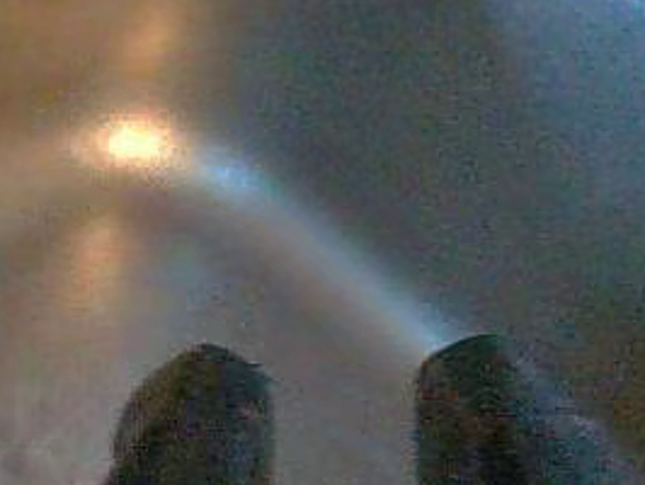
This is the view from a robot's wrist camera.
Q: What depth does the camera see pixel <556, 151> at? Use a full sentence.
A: The estimated depth of pixel <556, 151> from the camera is 10.9 inches.
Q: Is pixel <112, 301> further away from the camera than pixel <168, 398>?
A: Yes
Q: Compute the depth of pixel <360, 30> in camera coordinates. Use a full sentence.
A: Along the camera's viewing axis, pixel <360, 30> is 11.8 inches out.
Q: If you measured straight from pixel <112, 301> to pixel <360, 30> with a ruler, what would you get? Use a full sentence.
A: A straight line from pixel <112, 301> to pixel <360, 30> would be 4.6 inches long.
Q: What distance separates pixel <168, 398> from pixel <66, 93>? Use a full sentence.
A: The distance of pixel <168, 398> from pixel <66, 93> is about 9.8 inches.
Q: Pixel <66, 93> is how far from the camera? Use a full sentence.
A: The camera is separated from pixel <66, 93> by 12.3 inches.
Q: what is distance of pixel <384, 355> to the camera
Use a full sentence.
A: Pixel <384, 355> lies at roughly 12.8 inches from the camera.
